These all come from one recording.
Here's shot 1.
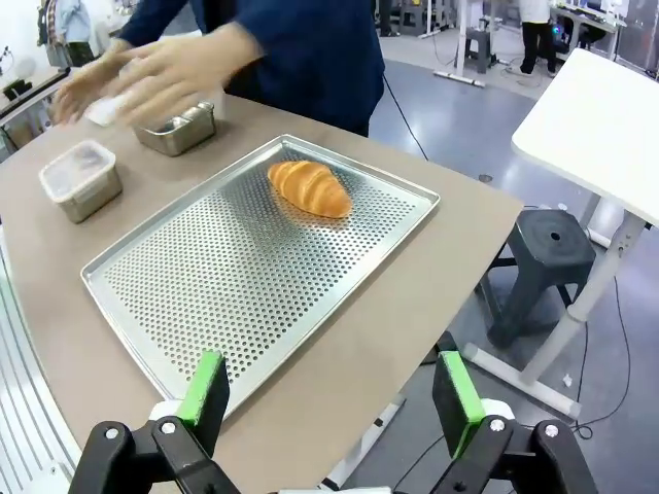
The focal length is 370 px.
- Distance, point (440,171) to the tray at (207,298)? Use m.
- 0.379 metres.
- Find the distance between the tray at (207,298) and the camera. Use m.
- 0.405 metres.
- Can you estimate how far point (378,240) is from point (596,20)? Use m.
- 3.853 metres.
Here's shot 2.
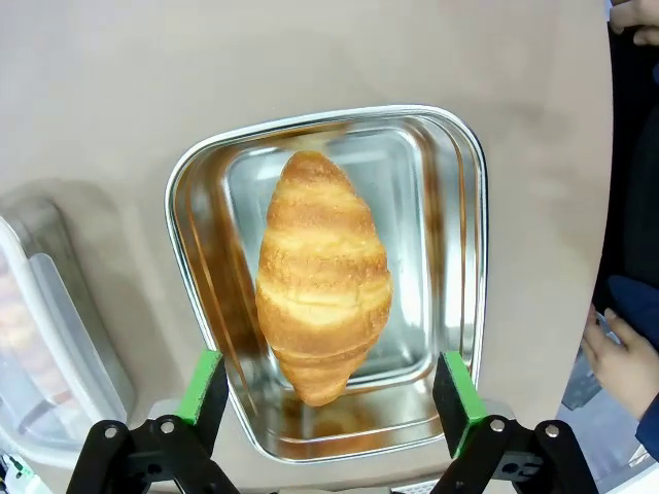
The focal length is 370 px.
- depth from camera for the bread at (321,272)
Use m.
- 0.160 metres.
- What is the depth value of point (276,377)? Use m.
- 0.231 metres.
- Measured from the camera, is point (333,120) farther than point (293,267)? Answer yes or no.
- No.
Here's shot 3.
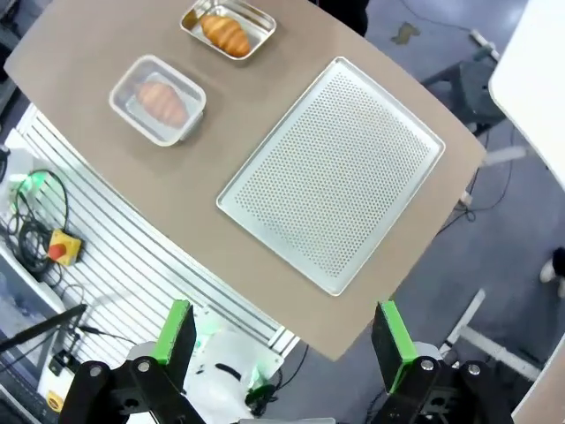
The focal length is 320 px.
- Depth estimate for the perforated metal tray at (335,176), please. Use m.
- 0.627 metres.
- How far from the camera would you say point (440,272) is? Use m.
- 1.509 metres.
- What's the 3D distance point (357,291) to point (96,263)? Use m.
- 0.658 metres.
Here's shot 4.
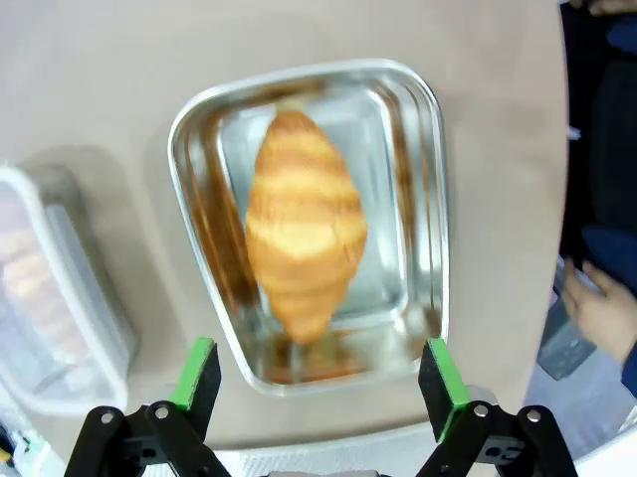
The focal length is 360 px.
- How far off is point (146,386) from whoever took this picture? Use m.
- 0.282 metres.
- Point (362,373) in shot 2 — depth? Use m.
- 0.238 metres.
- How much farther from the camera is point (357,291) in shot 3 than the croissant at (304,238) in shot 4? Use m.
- 0.452 metres.
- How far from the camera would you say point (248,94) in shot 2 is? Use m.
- 0.172 metres.
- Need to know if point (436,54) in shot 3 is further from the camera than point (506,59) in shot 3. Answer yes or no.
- Yes.
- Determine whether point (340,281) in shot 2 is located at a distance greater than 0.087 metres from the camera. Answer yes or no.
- Yes.
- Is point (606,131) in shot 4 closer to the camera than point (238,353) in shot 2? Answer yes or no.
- No.
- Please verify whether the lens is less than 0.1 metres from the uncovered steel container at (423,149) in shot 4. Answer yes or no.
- No.
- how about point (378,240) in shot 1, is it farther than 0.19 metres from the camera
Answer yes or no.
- Yes.
